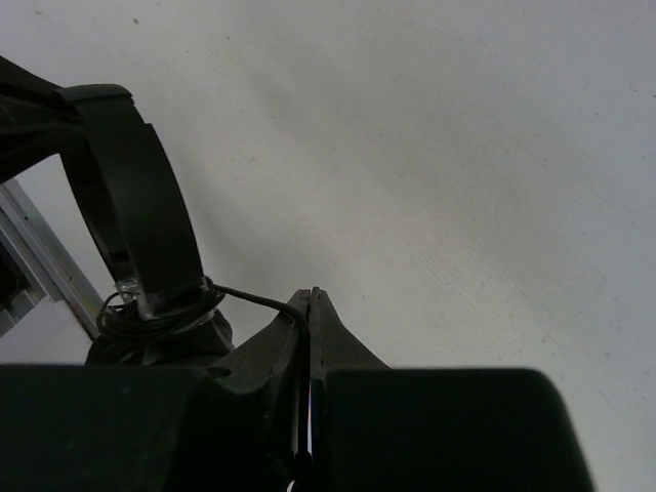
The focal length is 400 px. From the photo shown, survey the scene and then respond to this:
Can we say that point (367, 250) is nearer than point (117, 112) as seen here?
No

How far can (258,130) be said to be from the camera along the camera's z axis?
1.243 ft

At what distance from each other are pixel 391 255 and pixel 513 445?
323 millimetres

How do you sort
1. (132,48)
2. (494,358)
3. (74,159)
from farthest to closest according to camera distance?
(132,48)
(494,358)
(74,159)

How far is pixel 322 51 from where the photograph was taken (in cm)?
37.4

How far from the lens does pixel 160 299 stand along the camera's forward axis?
0.551ft

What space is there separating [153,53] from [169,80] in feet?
0.12

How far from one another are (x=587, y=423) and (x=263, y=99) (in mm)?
393

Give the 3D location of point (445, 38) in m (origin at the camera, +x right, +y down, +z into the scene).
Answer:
(0.104, -0.191, 0.355)

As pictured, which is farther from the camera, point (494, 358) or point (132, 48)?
point (132, 48)

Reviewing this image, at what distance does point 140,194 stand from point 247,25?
1.021 ft

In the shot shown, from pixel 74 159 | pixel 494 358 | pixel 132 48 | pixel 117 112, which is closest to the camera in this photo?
pixel 117 112

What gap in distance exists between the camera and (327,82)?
1.215 feet

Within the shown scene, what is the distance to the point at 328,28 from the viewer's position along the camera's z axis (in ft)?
1.23

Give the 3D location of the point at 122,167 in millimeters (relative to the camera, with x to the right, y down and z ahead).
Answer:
(-76, -31, 148)

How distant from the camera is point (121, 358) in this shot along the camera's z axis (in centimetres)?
17.9

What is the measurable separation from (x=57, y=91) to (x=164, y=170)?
0.08 m

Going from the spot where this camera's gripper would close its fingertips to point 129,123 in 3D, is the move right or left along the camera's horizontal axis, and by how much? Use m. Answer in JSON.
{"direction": "left", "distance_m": 0.073}

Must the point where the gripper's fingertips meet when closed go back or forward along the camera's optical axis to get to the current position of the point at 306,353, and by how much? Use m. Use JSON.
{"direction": "back", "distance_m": 0.060}

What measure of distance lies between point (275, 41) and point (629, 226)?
0.35m

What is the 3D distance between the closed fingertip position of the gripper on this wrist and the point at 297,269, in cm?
21.5

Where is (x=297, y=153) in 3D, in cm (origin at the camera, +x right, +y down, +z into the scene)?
(-2.8, -9.1, 37.1)

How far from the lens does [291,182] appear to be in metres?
0.37

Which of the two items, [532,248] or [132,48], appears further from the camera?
[132,48]

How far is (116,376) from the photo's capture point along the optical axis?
0.109 feet

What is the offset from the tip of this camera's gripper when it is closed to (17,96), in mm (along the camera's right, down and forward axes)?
(-129, -84, 23)

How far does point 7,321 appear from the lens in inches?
16.36
